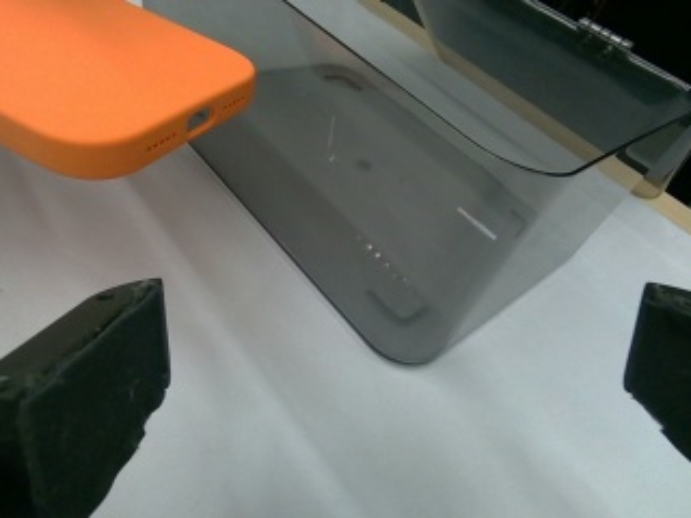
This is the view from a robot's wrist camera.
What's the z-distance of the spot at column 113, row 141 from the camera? I'd estimate 10.3 cm.
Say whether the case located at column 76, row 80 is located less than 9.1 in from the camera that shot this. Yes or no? Yes
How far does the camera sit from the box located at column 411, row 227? Roughly 15.4 cm from the viewpoint.
